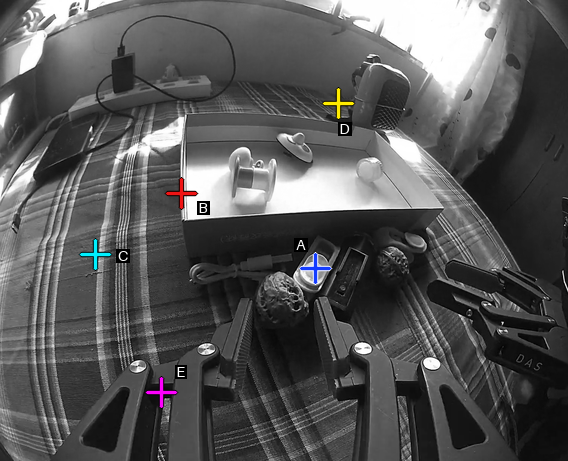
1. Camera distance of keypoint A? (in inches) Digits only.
5.1
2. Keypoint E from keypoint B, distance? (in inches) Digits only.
4.1
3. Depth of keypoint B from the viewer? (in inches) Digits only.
4.9
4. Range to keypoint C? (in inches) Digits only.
4.8
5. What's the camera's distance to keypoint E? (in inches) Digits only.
2.3
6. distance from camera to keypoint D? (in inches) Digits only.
18.5
